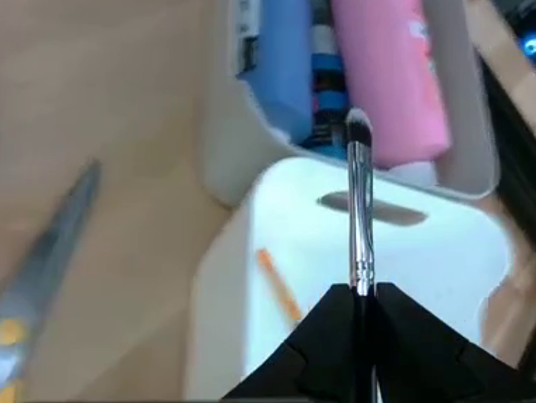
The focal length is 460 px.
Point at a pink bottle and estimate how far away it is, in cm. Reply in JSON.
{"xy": [379, 14], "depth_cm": 24.3}
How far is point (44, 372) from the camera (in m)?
0.174
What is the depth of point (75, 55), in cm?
21.7
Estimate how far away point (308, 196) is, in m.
0.194
